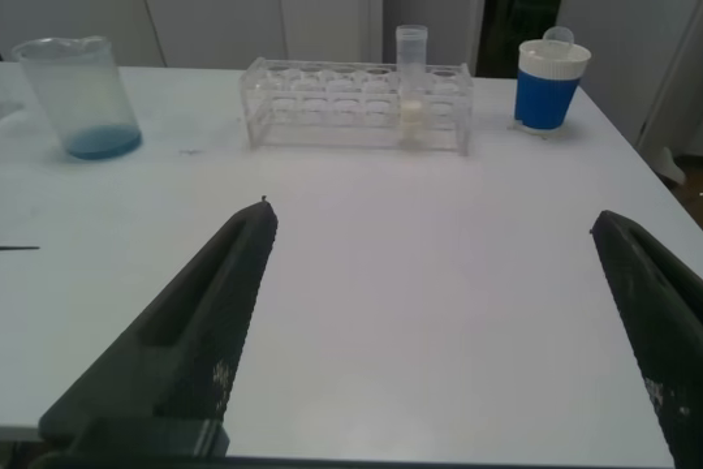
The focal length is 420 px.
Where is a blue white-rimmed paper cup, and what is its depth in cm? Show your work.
Location: (548, 72)
Edges: (548, 131), (556, 41)
Size in pixels = sqrt((556 - 548)^2 + (131 - 41)^2) = 90 px
Actual size: about 9.9 cm
Distance = focal length * actual size / size in pixels = 420 * 9.9 / 90 = 46.2 cm
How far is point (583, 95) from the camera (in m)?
0.596
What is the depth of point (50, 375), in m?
0.248
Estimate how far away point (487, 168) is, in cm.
43.9
